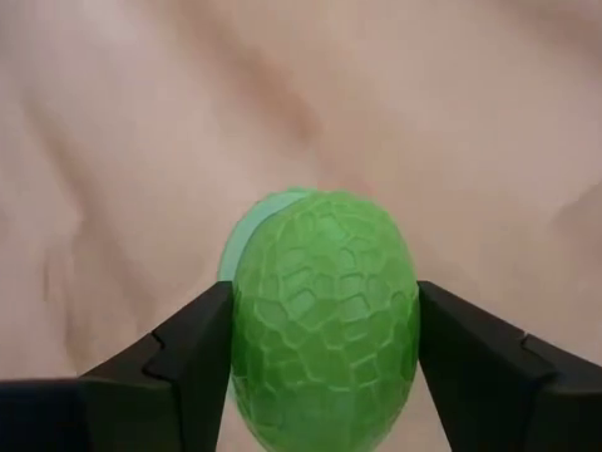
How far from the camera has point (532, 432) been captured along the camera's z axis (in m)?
0.06

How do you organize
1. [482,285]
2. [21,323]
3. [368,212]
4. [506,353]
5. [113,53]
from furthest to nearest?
[113,53], [21,323], [482,285], [368,212], [506,353]

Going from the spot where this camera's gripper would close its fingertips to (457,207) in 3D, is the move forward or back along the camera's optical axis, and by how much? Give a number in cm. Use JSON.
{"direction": "forward", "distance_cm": 8.4}

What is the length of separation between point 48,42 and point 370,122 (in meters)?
0.25

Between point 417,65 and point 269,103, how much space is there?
0.271ft

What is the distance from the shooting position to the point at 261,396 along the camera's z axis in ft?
0.29

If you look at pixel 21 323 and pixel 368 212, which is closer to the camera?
pixel 368 212

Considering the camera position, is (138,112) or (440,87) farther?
(138,112)

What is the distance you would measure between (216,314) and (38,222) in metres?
0.23

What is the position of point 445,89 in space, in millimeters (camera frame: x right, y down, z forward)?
(74, -69, 209)

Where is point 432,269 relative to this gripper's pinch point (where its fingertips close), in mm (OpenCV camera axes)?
(52, 1, 80)

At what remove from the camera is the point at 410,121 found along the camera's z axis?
209 mm

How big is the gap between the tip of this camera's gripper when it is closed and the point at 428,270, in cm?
9.5

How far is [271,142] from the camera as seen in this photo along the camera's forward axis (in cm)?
22.6

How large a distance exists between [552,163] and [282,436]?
0.17 metres

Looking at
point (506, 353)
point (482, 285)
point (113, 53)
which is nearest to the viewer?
point (506, 353)

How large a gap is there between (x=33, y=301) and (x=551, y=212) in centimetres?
28.3

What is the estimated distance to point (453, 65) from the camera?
0.693 feet

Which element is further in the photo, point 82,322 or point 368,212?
point 82,322

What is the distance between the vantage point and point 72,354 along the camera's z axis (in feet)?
0.73

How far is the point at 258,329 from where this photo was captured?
3.50 inches

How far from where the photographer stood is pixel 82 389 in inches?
1.43

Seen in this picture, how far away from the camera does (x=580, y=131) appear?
188mm

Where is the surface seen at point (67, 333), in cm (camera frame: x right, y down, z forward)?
(-13.4, 6.1, 22.8)

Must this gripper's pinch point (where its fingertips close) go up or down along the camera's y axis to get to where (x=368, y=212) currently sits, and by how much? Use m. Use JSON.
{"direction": "up", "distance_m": 0.023}

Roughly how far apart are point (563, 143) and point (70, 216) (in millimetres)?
272

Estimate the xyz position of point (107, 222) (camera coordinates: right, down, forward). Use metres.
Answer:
(-0.115, -0.002, 0.240)
